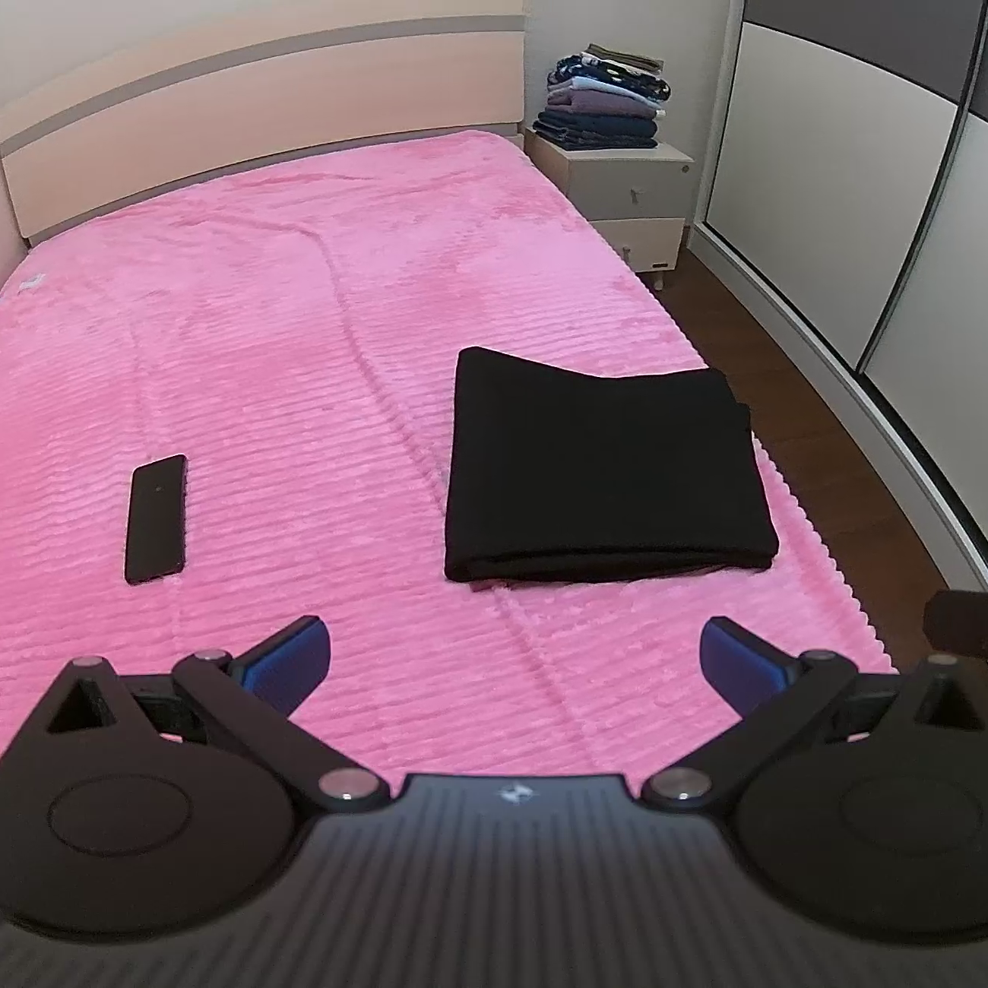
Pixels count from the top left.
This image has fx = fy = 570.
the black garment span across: 32.7 cm
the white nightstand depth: 139.6 cm
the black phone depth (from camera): 54.2 cm
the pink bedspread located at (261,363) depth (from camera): 71.0 cm
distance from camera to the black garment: 57.6 cm
